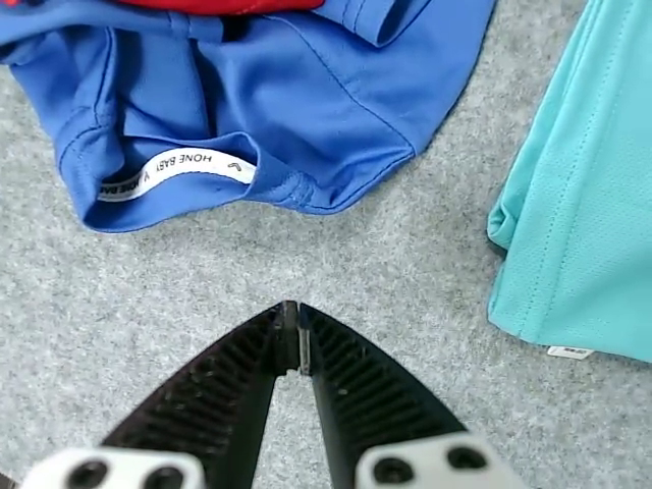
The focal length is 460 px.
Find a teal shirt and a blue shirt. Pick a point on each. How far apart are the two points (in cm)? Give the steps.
Teal shirt: at (580, 194), depth ~ 15.8 cm
Blue shirt: at (265, 101), depth ~ 17.6 cm
Offset across the image ~ 11.5 cm
Depth offset = 17.6 - 15.8 = 1.8 cm
Straight-line distance = sqrt(offset across the image**2 + depth offset**2) = sqrt(11.5**2 + 1.8**2) = 11.6 cm
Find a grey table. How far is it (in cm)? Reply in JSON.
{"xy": [121, 296], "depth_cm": 21.5}
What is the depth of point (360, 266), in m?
0.193
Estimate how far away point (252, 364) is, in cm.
10.7
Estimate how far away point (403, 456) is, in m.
0.078
